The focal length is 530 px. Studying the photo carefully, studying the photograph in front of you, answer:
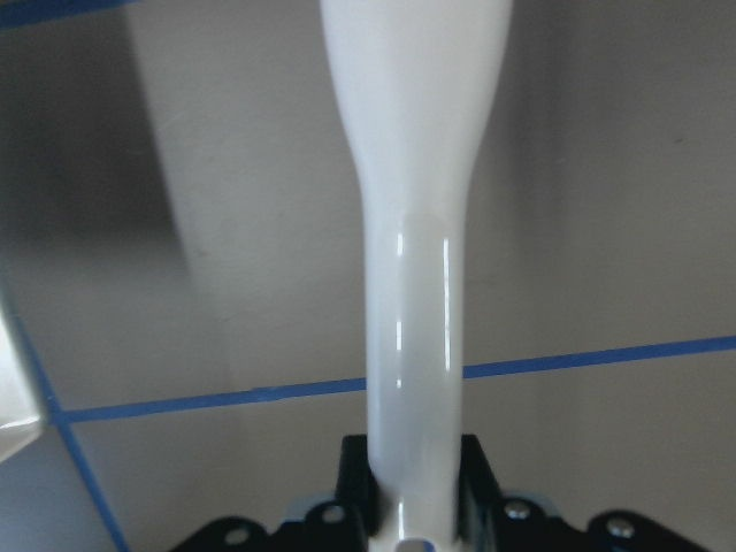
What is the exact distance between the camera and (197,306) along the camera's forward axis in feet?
1.068

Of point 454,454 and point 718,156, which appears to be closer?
point 454,454

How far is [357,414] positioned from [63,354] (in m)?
0.195

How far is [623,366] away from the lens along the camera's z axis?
0.342 metres

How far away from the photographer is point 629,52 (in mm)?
260

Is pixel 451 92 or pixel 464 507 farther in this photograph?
pixel 464 507

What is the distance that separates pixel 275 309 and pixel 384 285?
8.29 inches

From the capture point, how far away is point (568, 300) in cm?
32.2

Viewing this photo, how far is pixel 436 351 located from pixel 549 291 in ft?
0.697

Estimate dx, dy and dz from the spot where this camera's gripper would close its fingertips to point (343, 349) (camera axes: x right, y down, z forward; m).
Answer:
(-0.031, -0.011, 0.179)

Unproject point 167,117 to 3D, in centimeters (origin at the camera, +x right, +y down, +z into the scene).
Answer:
(-10.8, -8.0, 27.6)

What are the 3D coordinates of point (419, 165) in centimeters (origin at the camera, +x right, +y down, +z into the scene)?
(1.0, -2.4, 11.8)

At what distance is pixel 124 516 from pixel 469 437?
0.362 metres

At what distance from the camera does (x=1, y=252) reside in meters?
0.311

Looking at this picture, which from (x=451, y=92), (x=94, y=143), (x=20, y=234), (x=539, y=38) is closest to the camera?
(x=451, y=92)

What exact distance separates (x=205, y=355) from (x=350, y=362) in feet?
0.306

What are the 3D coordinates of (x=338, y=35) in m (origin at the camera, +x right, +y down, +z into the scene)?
(-0.008, -0.052, 0.116)

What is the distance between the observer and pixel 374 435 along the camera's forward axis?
5.26 inches

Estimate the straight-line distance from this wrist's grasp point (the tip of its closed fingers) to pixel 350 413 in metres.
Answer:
0.206

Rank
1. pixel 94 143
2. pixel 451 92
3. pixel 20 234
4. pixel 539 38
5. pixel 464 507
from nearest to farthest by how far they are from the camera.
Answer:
pixel 451 92 < pixel 464 507 < pixel 539 38 < pixel 94 143 < pixel 20 234

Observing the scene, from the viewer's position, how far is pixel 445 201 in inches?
4.78

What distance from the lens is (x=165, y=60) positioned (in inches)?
10.38

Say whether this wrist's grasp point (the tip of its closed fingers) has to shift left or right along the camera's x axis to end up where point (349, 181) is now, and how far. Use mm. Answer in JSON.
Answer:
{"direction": "left", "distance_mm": 25}

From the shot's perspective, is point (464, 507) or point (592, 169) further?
point (592, 169)

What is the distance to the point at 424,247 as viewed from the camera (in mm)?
122

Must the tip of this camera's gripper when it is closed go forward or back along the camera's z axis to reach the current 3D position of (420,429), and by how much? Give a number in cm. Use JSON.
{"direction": "back", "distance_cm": 3.1}

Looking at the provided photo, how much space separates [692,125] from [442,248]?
0.225m
